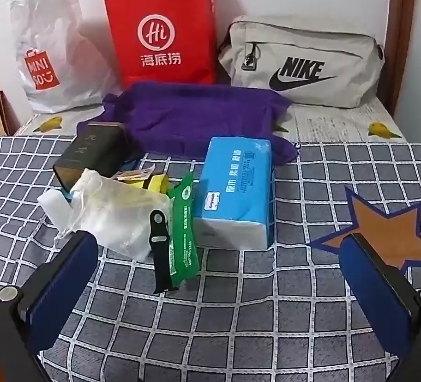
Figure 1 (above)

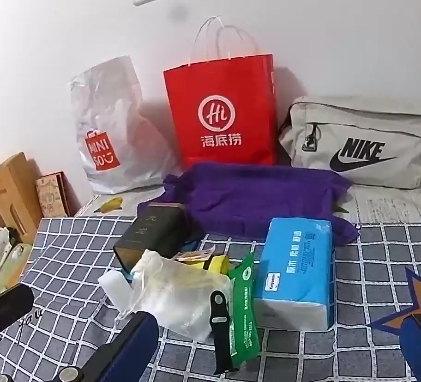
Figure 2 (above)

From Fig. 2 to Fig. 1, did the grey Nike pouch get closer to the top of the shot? Yes.
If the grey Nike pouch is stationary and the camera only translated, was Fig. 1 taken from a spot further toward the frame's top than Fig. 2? No.
